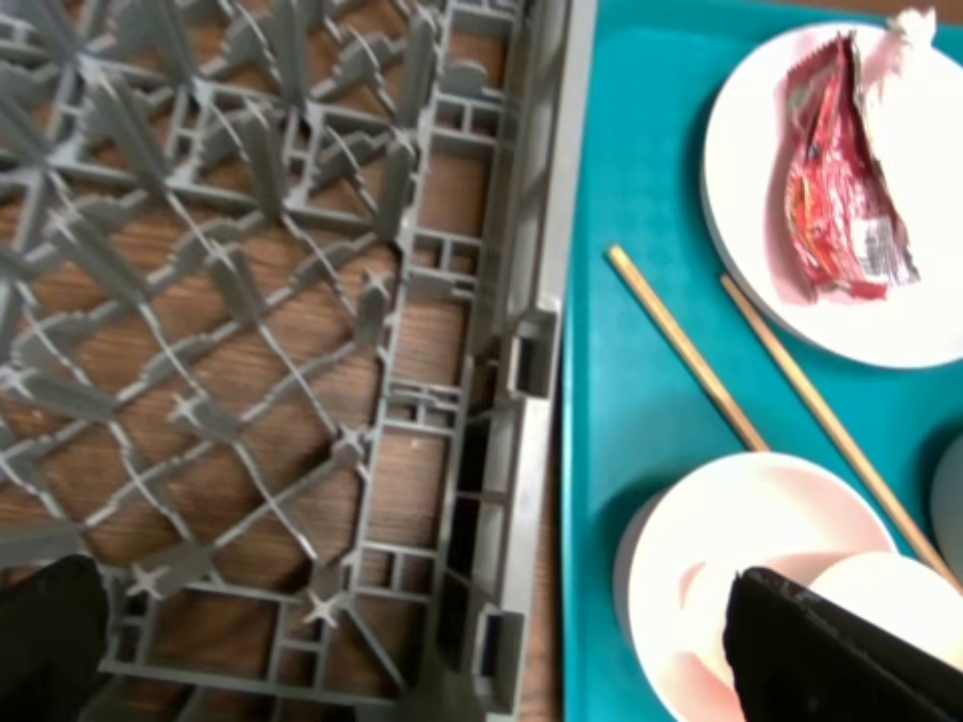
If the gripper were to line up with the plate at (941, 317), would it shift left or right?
right

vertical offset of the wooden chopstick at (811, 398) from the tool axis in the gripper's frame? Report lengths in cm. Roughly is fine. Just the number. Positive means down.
8

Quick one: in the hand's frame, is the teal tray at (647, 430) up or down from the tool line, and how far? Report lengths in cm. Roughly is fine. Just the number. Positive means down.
9

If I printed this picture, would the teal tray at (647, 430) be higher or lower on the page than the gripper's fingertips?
higher

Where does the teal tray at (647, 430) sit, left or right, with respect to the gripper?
right

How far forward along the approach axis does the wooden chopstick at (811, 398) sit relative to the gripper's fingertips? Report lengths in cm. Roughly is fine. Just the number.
21

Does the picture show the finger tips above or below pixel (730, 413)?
below

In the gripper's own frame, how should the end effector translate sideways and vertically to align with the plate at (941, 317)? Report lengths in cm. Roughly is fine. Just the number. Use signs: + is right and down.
[27, 5]

